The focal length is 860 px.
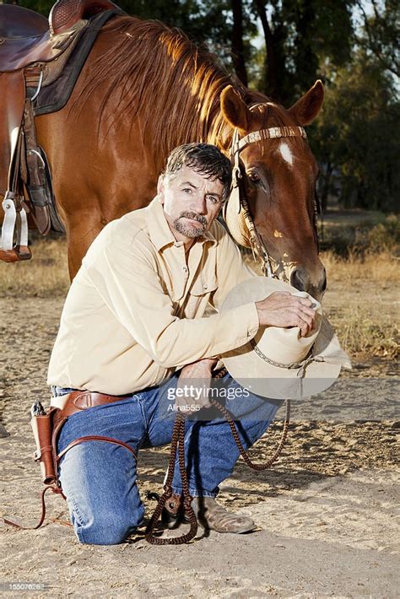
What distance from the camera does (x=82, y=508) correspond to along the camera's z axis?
2.78 metres

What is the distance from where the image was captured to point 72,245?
12.8 feet

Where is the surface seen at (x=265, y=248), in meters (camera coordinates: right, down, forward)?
(0.26, -0.20, 3.39)

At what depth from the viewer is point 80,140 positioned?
12.7 ft

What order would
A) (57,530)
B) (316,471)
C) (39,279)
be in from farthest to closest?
(39,279) → (316,471) → (57,530)

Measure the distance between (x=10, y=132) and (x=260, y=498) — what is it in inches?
79.3

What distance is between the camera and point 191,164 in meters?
2.90

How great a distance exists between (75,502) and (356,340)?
3.93 metres

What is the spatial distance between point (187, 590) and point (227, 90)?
1919mm

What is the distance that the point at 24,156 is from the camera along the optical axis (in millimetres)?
4016

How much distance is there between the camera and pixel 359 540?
114 inches

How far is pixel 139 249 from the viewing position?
287 cm

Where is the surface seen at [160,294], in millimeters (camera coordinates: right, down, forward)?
(-128, -18, 2803)

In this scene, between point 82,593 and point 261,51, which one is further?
point 261,51

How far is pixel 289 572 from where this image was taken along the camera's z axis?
2.62 metres

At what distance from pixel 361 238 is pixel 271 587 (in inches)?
491

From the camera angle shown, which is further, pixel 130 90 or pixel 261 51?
pixel 261 51

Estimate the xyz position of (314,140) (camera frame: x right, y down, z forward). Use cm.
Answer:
(186, -258, 1402)

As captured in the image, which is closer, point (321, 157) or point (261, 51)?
point (261, 51)

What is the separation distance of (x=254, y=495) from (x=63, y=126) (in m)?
1.84

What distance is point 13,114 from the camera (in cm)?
398

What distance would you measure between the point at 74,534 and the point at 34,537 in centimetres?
14

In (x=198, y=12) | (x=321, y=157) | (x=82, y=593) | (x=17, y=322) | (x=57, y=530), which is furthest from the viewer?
(x=321, y=157)
